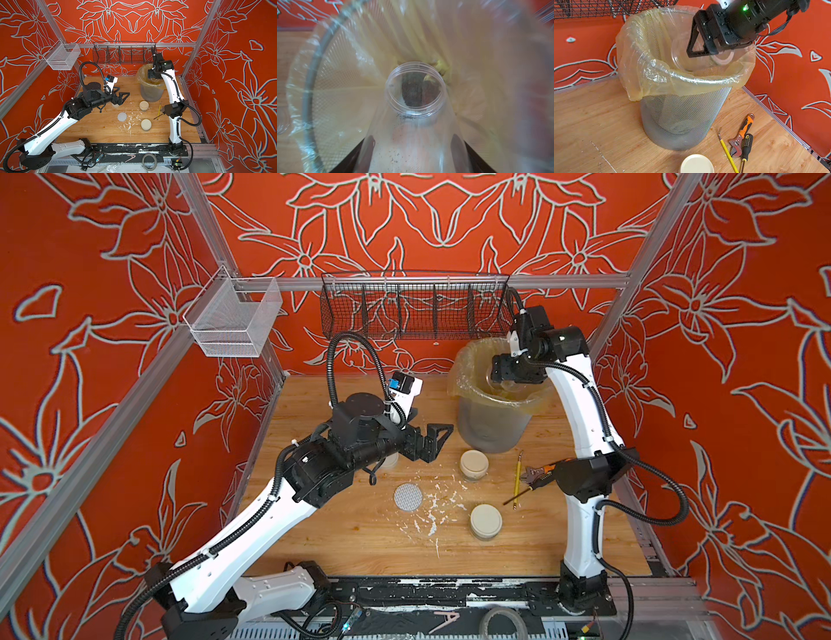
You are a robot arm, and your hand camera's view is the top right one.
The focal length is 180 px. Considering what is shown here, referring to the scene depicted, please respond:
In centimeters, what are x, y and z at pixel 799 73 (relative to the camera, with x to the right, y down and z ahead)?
(42.2, -5.0, 64.1)

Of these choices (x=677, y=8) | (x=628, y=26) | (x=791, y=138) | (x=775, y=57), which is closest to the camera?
(x=628, y=26)

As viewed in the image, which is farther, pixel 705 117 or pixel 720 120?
pixel 720 120

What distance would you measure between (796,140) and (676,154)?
468 mm

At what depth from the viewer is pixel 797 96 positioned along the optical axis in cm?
67.2

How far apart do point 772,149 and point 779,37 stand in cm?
40.7

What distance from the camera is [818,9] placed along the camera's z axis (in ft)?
1.786

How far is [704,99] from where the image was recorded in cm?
36.4

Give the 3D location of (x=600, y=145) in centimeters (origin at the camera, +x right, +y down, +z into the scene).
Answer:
(-23.5, 14.6, 48.8)

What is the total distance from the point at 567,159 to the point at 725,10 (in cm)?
47.5

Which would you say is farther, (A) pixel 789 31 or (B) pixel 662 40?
(A) pixel 789 31

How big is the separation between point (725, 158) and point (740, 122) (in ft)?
0.524

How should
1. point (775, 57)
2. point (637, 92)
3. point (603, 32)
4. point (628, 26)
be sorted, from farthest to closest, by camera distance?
1. point (775, 57)
2. point (603, 32)
3. point (628, 26)
4. point (637, 92)

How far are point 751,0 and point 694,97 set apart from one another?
18.8 cm

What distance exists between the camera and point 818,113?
0.624 meters

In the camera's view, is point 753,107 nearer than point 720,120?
No

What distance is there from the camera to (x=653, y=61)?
12.25 inches

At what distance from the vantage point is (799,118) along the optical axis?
68.6 cm

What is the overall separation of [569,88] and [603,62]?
120 millimetres

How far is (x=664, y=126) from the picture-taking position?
0.483m

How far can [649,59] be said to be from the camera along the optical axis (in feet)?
1.026

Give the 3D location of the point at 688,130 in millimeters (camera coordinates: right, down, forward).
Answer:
(-7, 110, 472)

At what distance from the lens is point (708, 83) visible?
316 millimetres
